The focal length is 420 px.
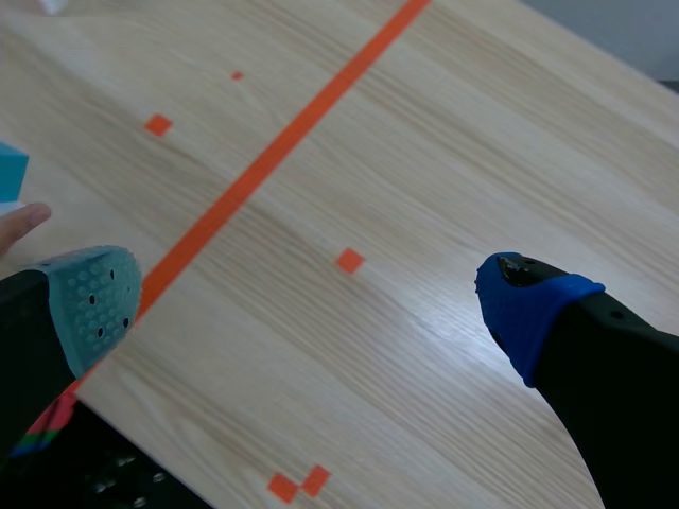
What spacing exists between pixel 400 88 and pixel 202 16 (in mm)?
217

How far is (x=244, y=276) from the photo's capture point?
34.1cm

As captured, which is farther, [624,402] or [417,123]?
[417,123]

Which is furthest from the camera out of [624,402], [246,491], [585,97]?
[585,97]

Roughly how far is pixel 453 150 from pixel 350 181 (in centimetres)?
11.0

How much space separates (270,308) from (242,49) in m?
0.265

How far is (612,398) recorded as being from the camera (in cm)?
8.1

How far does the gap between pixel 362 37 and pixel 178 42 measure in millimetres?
187

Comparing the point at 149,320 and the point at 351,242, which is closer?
the point at 149,320

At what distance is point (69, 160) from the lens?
1.165ft

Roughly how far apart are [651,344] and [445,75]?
0.417 metres

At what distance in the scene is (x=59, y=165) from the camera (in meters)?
0.352

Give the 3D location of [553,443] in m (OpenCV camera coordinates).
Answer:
(0.166, 0.153, 0.327)

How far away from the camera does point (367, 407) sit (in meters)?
0.319

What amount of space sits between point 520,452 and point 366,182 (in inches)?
10.13

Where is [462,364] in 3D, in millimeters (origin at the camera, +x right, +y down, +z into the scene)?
(95, 92, 339)

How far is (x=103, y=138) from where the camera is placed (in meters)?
0.365

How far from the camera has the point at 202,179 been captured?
0.364 meters

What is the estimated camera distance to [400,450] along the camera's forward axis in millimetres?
313

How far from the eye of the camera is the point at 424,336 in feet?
1.124

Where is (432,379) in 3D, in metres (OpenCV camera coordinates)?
(0.069, 0.102, 0.332)

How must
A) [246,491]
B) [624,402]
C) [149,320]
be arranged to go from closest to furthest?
[624,402] < [246,491] < [149,320]

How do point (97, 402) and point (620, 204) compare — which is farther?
point (620, 204)
